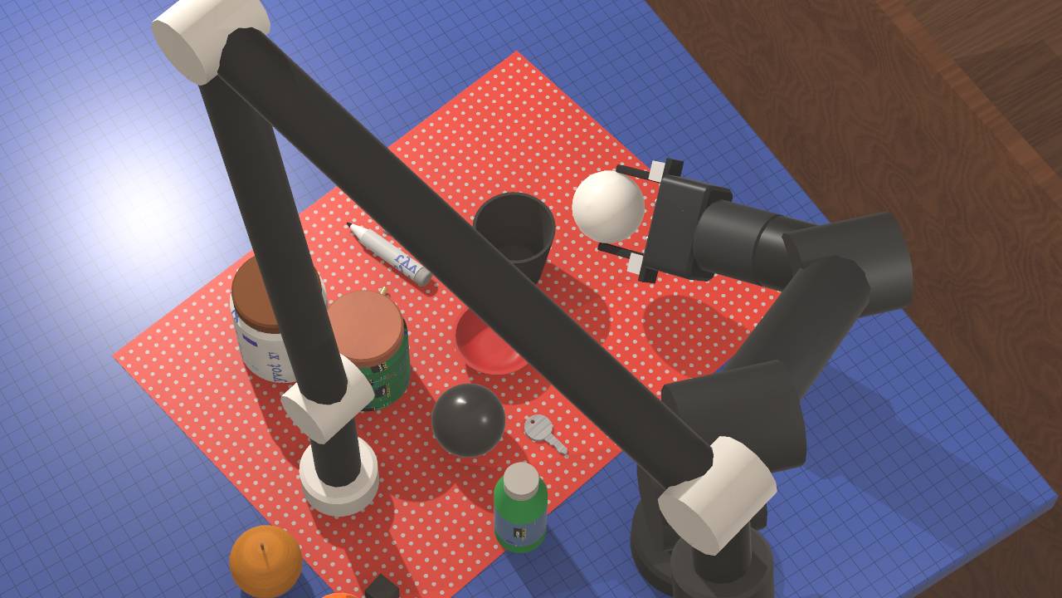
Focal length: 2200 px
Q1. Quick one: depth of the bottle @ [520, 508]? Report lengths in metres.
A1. approximately 1.87 m

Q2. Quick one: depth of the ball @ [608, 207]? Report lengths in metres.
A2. approximately 1.97 m

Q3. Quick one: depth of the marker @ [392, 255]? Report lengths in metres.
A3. approximately 2.07 m

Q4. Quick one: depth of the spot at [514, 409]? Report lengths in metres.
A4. approximately 2.01 m

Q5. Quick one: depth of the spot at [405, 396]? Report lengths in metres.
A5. approximately 2.02 m

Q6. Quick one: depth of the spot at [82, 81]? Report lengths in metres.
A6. approximately 2.19 m

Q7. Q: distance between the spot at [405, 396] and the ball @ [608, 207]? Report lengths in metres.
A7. approximately 0.26 m

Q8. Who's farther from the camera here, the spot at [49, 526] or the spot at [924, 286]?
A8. the spot at [924, 286]

